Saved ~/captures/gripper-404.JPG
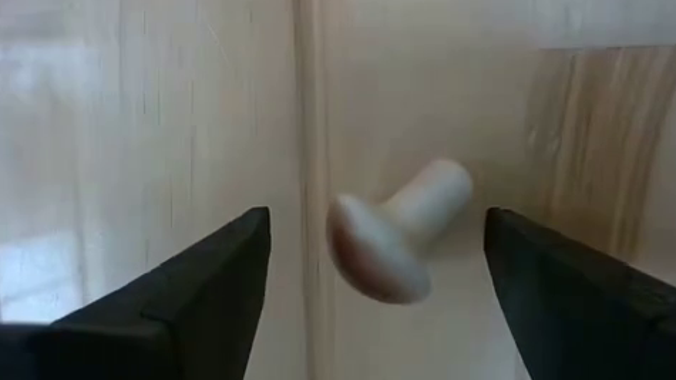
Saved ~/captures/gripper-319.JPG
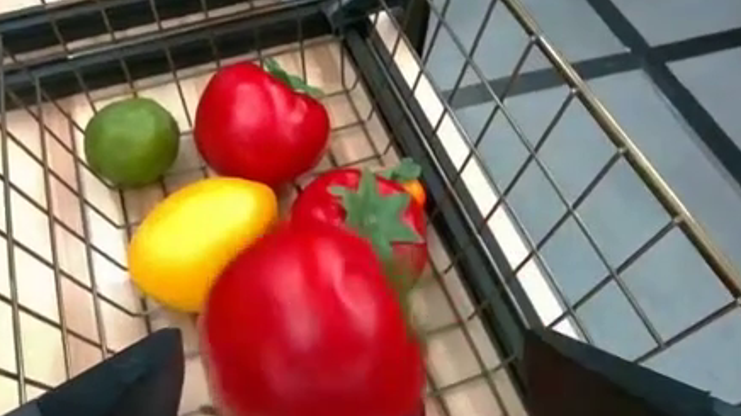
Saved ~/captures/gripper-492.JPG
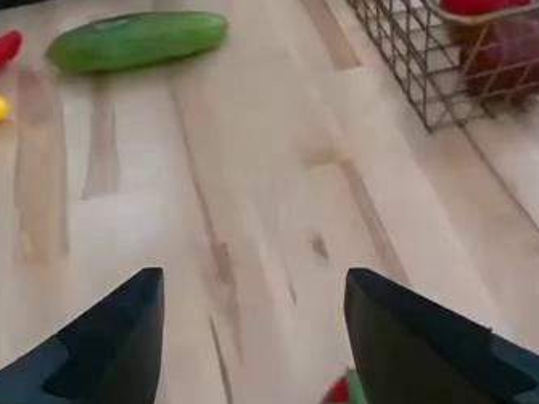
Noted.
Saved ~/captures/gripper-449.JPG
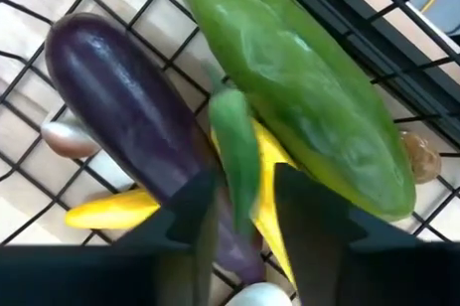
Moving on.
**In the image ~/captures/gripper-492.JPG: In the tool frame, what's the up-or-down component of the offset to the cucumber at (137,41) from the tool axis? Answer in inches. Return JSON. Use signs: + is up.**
{"up_in": 1.2}

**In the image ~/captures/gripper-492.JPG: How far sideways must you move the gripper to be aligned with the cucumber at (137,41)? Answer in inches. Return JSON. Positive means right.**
{"right_in": -3.2}

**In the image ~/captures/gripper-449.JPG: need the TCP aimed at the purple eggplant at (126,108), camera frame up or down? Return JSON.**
{"answer": "up"}

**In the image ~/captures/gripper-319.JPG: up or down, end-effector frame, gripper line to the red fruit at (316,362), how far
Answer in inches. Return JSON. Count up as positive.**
{"up_in": -1.4}

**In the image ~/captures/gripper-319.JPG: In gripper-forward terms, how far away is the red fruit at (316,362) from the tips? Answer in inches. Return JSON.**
{"answer_in": 2.3}

